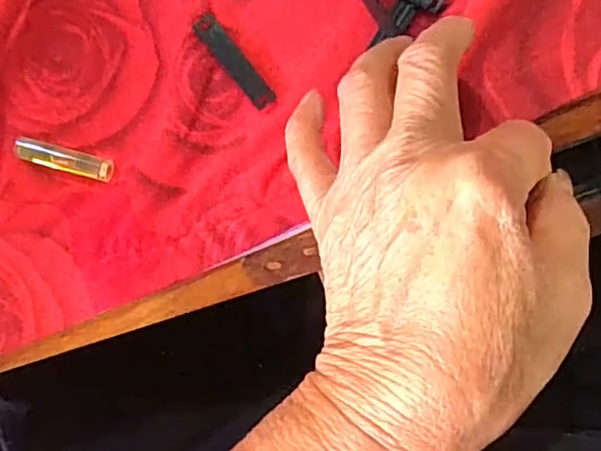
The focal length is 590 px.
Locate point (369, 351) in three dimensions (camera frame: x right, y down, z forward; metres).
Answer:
(0.021, 0.039, 0.178)

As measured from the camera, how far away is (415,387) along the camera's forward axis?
0.544 feet

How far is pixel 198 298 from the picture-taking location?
260mm

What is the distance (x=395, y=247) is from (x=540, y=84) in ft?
0.433

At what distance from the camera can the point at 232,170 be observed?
0.262 meters

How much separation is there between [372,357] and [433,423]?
0.026m

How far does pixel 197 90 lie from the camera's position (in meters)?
0.263

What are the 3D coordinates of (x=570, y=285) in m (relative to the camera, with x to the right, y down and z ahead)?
(0.085, 0.019, 0.184)

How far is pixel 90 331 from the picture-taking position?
25.8 centimetres

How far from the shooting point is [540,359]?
17.4 cm

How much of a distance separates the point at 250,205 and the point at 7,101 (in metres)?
0.115

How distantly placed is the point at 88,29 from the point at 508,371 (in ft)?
0.728

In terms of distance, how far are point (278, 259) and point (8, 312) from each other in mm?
120

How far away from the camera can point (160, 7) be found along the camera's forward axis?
0.874 feet

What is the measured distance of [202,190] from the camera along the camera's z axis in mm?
261

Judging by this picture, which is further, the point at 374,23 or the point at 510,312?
the point at 374,23

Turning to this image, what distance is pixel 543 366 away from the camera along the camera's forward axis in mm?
176

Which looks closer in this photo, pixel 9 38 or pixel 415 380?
pixel 415 380

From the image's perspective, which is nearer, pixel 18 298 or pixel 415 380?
pixel 415 380

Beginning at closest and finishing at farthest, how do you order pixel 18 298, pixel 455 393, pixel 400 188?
pixel 455 393
pixel 400 188
pixel 18 298

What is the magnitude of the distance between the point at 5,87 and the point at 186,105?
0.258ft

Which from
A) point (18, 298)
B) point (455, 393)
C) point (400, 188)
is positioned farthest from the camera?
point (18, 298)

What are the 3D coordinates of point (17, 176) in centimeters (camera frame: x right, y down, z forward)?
(-12.5, -2.1, 26.0)
